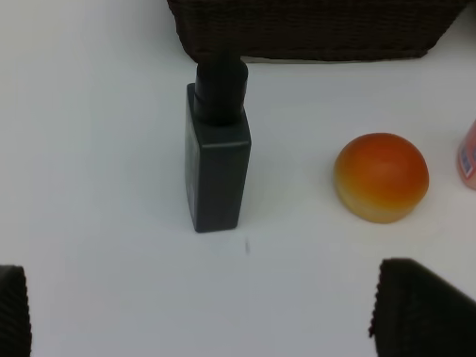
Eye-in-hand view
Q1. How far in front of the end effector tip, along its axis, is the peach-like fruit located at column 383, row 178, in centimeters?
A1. ~26.4 centimeters

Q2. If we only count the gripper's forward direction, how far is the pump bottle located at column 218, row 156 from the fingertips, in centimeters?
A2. ~21.3 centimeters

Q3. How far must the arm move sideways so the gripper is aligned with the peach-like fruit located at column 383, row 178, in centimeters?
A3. 13.9 centimeters to the right

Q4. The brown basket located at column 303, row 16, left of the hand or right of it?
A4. Right

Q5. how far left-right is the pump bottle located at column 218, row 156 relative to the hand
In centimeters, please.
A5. 1.8 centimeters to the right

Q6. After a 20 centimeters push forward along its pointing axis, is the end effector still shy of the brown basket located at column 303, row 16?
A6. Yes

